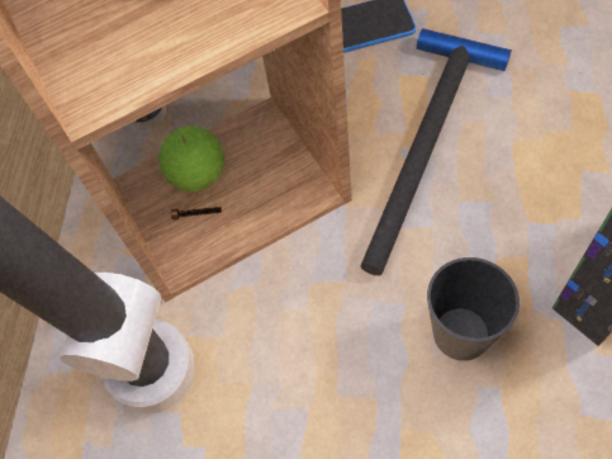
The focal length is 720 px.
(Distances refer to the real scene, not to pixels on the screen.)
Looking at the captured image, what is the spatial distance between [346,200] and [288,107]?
0.127m

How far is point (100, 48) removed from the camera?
1.809 feet

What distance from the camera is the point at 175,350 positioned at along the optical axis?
28.35 inches

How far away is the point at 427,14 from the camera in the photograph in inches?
36.82

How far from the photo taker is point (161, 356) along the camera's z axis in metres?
0.690

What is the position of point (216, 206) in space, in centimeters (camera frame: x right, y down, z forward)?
(-10.3, -2.7, 82.0)

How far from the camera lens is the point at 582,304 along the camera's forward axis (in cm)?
69.2

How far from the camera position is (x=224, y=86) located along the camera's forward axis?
2.987 feet

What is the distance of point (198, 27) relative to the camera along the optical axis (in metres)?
0.552

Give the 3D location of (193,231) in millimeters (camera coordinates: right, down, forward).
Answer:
(-128, 2, 808)

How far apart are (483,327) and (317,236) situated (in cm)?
20.0

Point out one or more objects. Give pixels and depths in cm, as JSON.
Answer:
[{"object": "hammer", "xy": [427, 135], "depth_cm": 82.2}, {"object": "cup", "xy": [470, 306], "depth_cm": 73.9}]

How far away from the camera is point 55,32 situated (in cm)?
56.4

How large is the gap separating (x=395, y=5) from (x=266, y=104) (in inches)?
8.74

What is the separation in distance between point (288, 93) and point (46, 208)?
1037 millimetres
